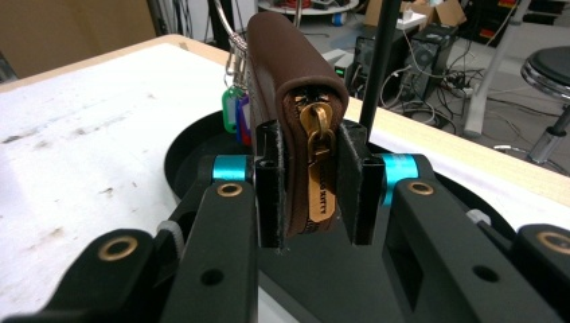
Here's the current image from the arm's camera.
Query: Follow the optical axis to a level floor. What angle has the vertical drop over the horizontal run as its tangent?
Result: about 42 degrees
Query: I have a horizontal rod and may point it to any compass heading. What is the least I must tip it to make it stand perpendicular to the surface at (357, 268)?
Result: about 90 degrees
